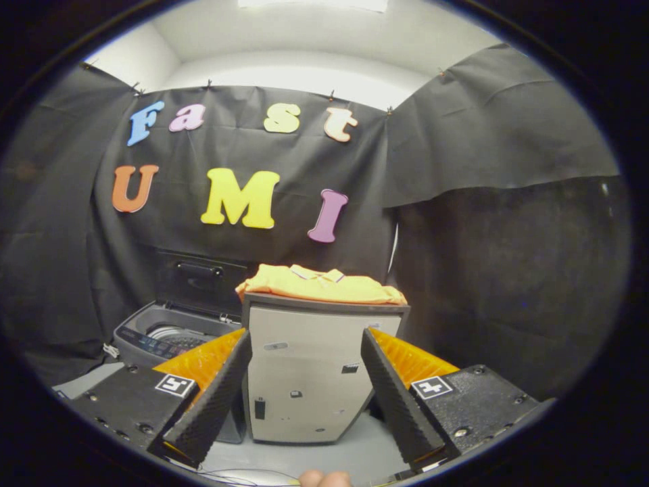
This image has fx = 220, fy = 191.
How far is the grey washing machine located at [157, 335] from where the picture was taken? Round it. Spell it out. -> fifty-four centimetres
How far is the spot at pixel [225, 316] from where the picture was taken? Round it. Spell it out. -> sixty-seven centimetres
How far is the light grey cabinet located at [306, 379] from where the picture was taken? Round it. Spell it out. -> forty-six centimetres
